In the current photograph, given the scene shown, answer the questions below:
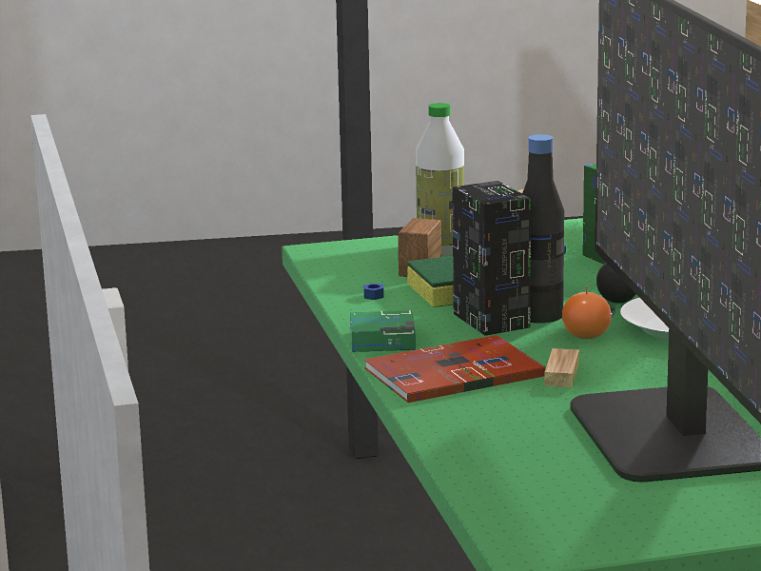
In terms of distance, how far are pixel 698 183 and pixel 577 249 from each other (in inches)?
31.05

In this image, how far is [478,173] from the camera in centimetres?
591.5

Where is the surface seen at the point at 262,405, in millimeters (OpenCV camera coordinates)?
(-289, 294, 4551)

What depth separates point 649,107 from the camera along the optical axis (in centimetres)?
196.1

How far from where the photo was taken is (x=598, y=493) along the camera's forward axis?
6.103 ft

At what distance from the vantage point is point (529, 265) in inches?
90.11

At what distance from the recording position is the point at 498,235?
2.259 m

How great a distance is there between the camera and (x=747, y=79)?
167.5cm

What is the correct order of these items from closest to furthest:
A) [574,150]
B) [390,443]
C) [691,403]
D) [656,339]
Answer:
1. [691,403]
2. [656,339]
3. [390,443]
4. [574,150]

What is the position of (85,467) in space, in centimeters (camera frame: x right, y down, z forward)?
(-32.5, 20.1, 205.4)

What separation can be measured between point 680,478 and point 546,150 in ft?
1.769

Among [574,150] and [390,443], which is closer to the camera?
[390,443]

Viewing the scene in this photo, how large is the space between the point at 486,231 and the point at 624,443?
400mm

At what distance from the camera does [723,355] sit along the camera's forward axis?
179.3 cm

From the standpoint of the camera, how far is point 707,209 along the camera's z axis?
1807 millimetres

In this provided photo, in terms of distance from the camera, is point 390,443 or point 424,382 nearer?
point 424,382

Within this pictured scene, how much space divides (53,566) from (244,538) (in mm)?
395
